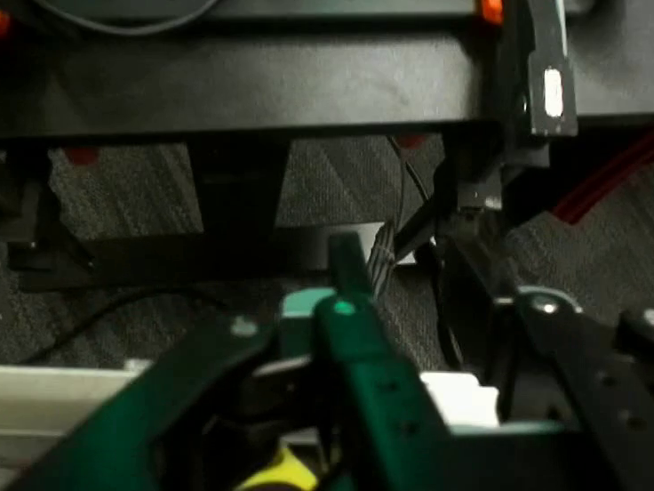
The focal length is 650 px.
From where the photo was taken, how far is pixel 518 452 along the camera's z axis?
3.45 inches

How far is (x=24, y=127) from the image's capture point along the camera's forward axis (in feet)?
1.054

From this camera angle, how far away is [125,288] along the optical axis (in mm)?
1062

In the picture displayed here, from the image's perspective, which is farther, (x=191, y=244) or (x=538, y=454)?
(x=191, y=244)

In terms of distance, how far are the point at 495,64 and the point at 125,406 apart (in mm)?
302

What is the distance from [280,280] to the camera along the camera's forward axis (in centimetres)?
109.7

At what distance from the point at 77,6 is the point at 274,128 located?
11.2cm

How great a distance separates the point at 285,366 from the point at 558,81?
0.238 meters

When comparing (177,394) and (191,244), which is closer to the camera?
(177,394)

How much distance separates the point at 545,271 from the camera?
1.158 meters

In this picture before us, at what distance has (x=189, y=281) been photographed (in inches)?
41.46

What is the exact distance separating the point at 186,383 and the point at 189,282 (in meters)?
0.979

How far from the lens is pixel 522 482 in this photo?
83 millimetres

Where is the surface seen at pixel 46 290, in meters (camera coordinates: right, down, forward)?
(-0.450, 0.072, 1.040)

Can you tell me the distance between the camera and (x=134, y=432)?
0.289 ft

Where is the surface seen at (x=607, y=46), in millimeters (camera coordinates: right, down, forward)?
(154, -109, 363)

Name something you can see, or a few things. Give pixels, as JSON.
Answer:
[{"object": "black bench", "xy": [244, 87]}]
